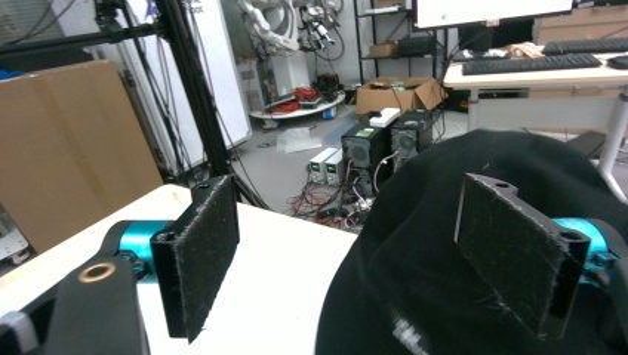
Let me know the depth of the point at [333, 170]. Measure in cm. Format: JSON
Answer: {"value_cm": 190.3}
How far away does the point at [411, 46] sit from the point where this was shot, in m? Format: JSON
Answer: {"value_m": 2.868}
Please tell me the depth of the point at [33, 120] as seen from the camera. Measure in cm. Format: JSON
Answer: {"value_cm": 154.1}
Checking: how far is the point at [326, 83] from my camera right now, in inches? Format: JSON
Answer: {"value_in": 133.3}
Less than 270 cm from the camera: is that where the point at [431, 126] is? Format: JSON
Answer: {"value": true}
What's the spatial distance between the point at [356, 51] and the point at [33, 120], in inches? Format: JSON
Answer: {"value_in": 107.2}
